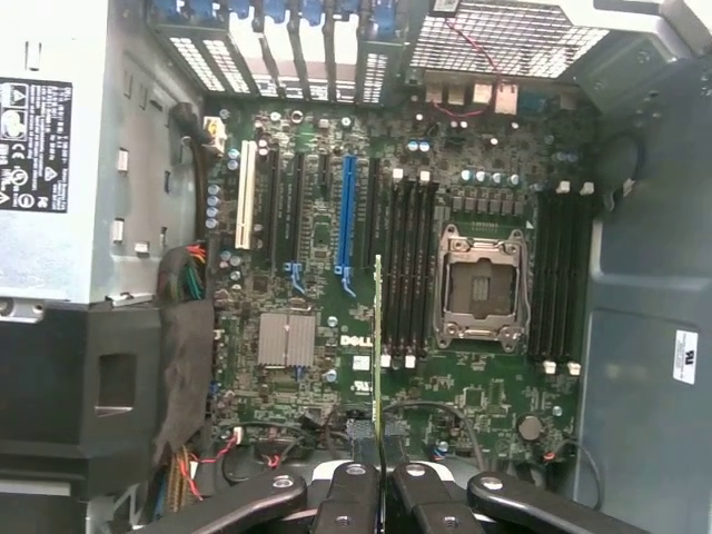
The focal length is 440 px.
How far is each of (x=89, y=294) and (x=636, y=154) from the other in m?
0.365

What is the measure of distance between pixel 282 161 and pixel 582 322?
0.286 metres

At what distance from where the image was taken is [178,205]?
324 mm

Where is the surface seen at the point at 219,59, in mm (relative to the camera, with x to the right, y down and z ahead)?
(-91, -143, 292)

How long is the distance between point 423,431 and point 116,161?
300 millimetres

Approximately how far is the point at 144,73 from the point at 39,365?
0.172 m

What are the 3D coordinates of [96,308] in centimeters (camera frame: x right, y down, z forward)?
(-13.0, 1.8, 21.9)

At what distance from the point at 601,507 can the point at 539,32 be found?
13.58 inches

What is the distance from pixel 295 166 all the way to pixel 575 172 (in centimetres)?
23.5

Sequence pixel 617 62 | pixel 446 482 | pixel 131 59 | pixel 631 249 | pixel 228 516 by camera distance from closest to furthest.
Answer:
pixel 228 516 < pixel 446 482 < pixel 131 59 < pixel 617 62 < pixel 631 249

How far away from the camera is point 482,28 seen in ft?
0.877

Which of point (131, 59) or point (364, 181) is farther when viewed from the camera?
point (364, 181)

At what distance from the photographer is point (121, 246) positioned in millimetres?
245

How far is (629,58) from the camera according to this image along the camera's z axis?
0.861 feet

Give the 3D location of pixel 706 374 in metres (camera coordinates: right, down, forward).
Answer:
(0.200, 0.058, 0.246)

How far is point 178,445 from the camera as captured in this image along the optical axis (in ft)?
0.942

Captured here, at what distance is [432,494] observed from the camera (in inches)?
3.35

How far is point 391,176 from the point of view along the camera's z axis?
36.5 centimetres

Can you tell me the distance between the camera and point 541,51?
0.292 meters

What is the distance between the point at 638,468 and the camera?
0.298 meters

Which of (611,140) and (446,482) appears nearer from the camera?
(446,482)

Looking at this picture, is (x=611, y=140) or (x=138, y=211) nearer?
(x=138, y=211)

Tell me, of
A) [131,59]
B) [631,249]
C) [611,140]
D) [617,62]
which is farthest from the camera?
[611,140]
